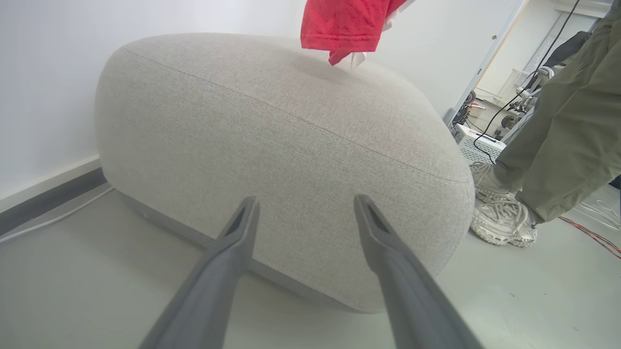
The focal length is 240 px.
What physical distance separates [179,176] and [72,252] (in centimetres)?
28.5

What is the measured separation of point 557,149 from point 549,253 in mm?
467

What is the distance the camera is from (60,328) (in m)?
0.307

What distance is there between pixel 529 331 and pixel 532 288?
193 millimetres

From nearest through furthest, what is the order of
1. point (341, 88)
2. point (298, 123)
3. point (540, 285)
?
point (298, 123), point (341, 88), point (540, 285)

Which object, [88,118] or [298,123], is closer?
[298,123]

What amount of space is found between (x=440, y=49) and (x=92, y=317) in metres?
1.660

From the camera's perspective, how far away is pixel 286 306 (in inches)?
17.10

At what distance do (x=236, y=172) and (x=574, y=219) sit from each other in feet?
5.865

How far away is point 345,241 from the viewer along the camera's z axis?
0.285 metres

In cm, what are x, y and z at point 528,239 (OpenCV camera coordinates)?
(74.7, 18.9, 78.6)

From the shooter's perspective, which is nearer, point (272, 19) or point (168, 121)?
point (168, 121)

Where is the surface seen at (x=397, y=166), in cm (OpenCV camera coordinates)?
(9.4, -2.0, 25.9)

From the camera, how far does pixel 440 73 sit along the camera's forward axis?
1.315m

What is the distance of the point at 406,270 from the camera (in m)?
0.070

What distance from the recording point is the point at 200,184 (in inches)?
12.38

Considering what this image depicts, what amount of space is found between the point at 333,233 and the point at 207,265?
223 millimetres

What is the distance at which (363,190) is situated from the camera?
0.261 m

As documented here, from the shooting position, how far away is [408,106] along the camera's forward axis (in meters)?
0.351

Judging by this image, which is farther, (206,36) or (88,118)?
(88,118)

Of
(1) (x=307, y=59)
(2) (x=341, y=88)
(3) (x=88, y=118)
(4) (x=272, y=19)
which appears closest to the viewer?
(2) (x=341, y=88)

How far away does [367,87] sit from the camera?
36.0cm

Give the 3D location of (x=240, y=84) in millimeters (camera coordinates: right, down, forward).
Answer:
(-84, -121, 282)
